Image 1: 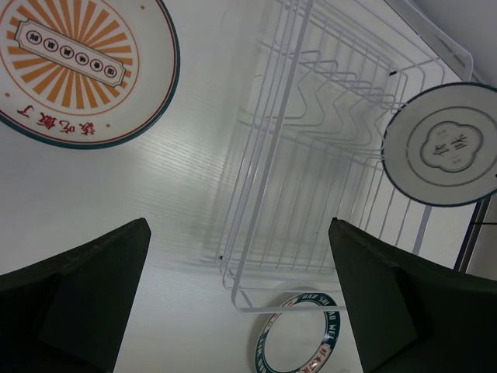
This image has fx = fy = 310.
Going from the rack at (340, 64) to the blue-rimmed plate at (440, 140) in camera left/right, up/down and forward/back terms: 110 millimeters right, 132 millimeters down and 79 millimeters back.
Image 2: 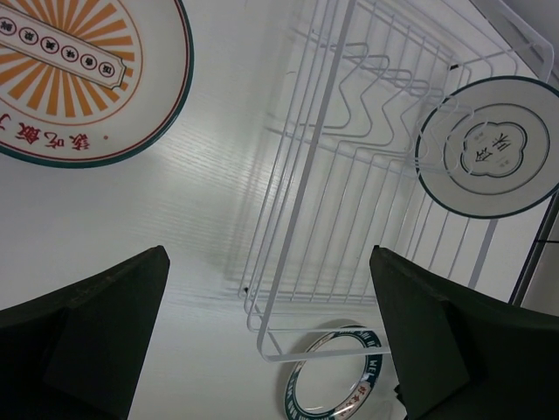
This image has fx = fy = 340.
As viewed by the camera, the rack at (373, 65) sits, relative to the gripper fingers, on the right.
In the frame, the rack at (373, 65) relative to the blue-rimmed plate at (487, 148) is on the left.
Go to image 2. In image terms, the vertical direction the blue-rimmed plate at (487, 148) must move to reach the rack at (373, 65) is up.
